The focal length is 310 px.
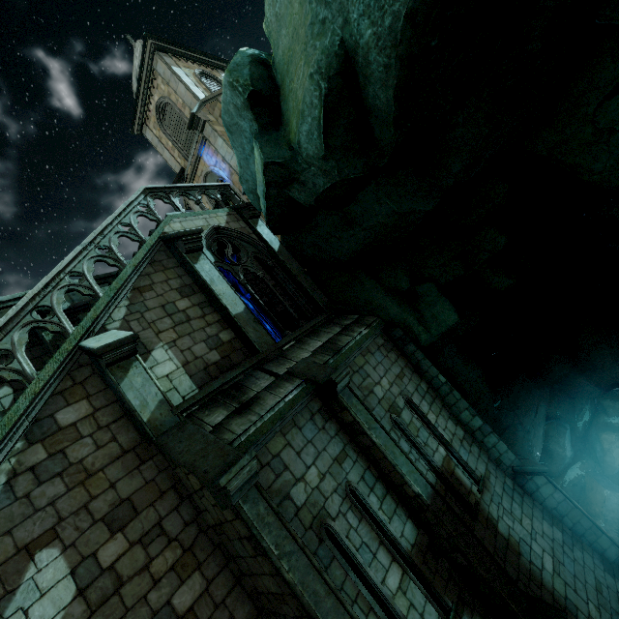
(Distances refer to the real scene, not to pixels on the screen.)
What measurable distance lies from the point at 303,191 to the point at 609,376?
1692 centimetres

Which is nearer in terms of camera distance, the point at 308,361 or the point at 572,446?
the point at 308,361

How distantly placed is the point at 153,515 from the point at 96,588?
1.07 meters

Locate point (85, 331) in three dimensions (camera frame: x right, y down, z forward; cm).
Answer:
(-461, 45, 638)

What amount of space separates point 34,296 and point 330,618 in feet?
25.5

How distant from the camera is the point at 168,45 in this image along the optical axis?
18.0 m

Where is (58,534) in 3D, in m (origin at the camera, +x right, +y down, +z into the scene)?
(-3.81, 3.41, 4.70)

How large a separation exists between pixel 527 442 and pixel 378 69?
14484mm

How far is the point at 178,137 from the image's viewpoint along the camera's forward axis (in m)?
18.8

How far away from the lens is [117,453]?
5.65 meters

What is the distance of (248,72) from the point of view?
242 inches

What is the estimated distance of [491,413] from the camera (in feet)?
36.5

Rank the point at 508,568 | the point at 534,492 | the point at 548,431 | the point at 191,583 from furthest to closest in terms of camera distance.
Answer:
the point at 548,431 > the point at 534,492 > the point at 508,568 > the point at 191,583

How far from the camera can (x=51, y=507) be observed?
15.8 feet

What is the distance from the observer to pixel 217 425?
599 cm

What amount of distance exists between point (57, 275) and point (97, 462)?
4.11 meters

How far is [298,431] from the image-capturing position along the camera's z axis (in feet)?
21.8

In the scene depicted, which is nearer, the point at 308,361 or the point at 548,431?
the point at 308,361

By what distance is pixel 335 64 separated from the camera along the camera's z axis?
194 inches

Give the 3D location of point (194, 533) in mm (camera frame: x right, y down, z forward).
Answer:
(-2057, 4018, 5555)

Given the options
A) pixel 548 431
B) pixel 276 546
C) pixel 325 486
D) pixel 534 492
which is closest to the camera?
pixel 276 546

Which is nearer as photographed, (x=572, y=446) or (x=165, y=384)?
(x=165, y=384)

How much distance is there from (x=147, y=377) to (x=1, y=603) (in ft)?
11.2
